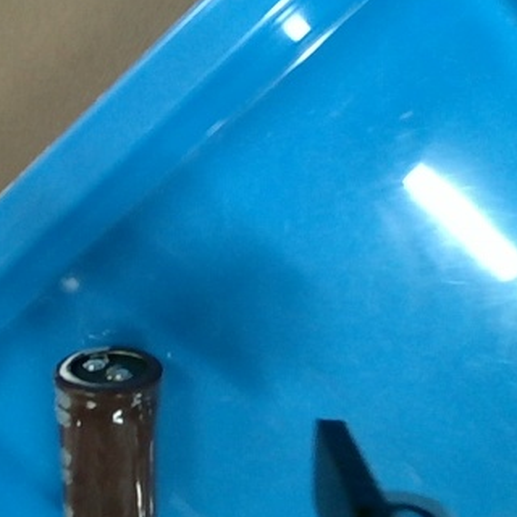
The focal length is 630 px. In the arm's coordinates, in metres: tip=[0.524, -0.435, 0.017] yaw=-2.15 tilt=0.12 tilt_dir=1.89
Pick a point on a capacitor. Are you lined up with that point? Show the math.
Capacitor: at (110, 466)
Spot straight below the gripper: (146, 458)
Offset right in the image ≈ -0.009 m
Offset up in the image ≈ 0.000 m
Image right, in the arm's axes = (cos(yaw), sin(yaw)) = (cos(-2.15), sin(-2.15)) = (-0.547, -0.837)
Image up, in the arm's axes = (-sin(yaw), cos(yaw)) = (0.837, -0.547)
Move = offset right · image right + offset up · image up = -0.009 · (-0.547, -0.837) + 0.000 · (0.837, -0.547) = (0.005, 0.008) m
New position = tip + move = (0.524, -0.435) + (0.005, 0.008) = (0.529, -0.427) m
Length of the move = √(0.005² + 0.008²) = 0.009 m
Lined up (within 0.02 m)? 0.009 < 0.02, so yes
